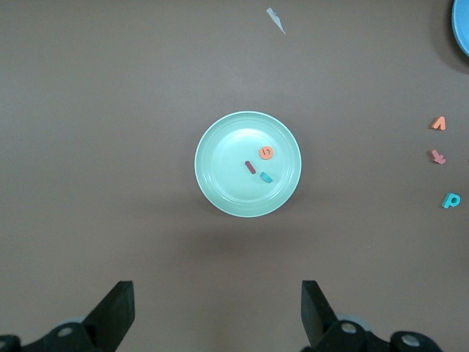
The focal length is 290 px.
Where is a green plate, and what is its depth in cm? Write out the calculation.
Location: (231, 142)
Edge pixels: (194, 164), (300, 164)
Apparent size = 300 - 194 = 106 px
Actual size ≈ 19.7 cm
Distance = focal length × actual size / apparent size = 290 × 19.7 / 106 = 53.9 cm
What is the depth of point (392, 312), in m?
0.595
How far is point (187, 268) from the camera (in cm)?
58.5
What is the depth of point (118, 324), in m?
0.130
